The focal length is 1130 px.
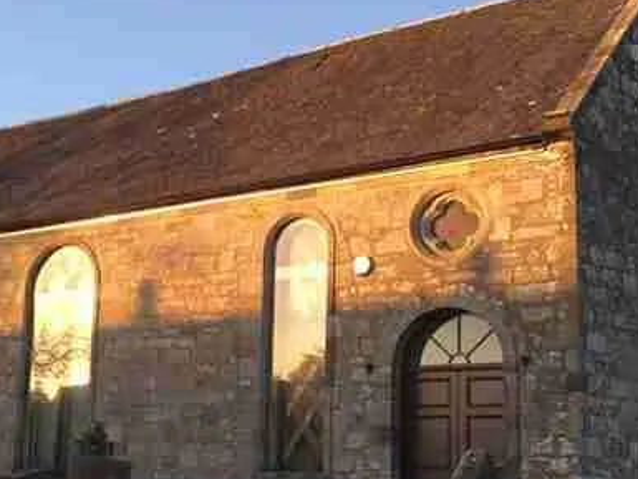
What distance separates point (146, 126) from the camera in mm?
22802

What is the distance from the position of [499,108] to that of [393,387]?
165 inches

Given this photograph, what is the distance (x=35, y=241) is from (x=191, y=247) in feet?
11.8

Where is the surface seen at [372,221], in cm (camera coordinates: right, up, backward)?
(75, 26, -1636)

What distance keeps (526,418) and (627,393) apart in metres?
1.63

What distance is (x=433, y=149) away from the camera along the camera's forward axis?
15695 mm

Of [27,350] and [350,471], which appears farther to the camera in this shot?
[27,350]

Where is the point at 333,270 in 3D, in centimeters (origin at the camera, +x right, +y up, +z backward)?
(21, -46, -1654)

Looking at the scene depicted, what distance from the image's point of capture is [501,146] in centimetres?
1522

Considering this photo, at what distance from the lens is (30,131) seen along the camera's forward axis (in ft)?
86.8

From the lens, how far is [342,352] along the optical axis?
640 inches

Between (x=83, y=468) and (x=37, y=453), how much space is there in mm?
8262

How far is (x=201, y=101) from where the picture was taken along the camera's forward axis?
903 inches

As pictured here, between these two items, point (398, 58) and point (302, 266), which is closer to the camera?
point (302, 266)

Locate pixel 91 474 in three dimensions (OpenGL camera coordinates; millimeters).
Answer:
(-2316, -2405, -11408)

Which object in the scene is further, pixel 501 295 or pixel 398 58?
pixel 398 58

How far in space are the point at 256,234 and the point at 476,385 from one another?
4180 mm

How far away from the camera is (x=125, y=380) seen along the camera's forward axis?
60.2 ft

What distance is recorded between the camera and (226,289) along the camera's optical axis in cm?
1755

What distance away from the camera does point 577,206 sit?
48.6 ft

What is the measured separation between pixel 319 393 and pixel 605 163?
202 inches
